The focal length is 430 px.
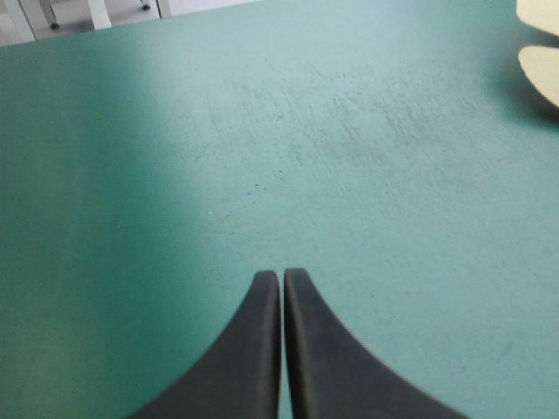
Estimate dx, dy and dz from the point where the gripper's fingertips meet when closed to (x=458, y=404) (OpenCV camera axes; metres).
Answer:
(0.111, 0.102, 0.148)

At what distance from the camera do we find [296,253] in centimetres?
35.3

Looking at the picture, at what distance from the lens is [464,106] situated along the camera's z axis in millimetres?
484

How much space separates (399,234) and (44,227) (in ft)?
1.013

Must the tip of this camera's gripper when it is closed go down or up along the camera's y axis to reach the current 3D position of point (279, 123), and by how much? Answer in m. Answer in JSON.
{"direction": "up", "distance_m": 0.103}

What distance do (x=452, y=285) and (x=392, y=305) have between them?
5.0cm

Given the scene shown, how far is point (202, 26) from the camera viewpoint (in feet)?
2.145

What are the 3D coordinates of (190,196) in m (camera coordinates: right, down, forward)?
(-0.080, 0.008, 0.404)

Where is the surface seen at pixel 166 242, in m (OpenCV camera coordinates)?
(-0.093, 0.046, 0.367)

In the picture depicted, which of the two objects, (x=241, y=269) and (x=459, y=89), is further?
(x=459, y=89)

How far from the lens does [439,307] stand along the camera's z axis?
314mm

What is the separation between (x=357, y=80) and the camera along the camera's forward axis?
0.531 metres

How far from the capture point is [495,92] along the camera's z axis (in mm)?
500

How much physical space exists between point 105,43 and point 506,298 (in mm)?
594

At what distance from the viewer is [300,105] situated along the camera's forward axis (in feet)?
1.642

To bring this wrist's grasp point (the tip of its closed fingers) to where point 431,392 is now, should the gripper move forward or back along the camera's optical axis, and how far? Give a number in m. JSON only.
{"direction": "forward", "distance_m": 0.154}

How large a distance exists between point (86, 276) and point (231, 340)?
30.5cm

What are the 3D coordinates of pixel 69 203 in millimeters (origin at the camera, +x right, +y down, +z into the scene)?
(-192, 15, 405)

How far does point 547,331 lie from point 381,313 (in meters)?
0.111

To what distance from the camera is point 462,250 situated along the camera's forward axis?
0.349 meters

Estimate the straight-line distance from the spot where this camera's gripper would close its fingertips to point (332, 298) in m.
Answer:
0.213

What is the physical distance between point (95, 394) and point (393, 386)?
27.5 cm

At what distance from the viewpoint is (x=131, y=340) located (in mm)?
307

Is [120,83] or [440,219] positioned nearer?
[440,219]

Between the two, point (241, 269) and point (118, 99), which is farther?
point (118, 99)
